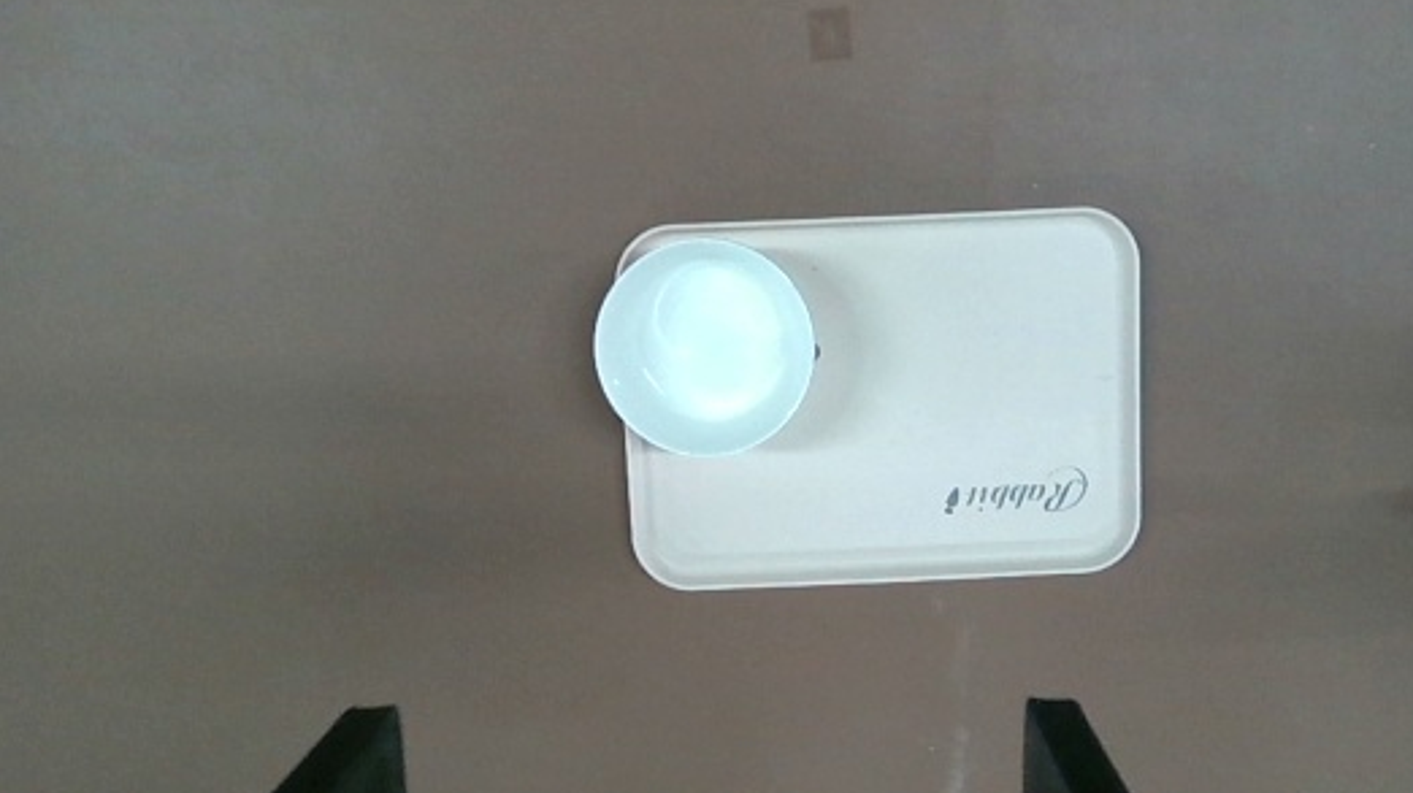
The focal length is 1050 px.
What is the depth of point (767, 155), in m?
0.611
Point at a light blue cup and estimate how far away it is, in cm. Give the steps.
Position in the image: (702, 326)
Endpoints: (596, 347), (813, 347)
Apparent size = 813 − 596 = 217 px
Actual size ≈ 11.9 cm
Distance = focal length × actual size ÷ apparent size = 1050 × 11.9 ÷ 217 = 57.6 cm
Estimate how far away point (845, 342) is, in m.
0.622
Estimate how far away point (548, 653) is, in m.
0.643
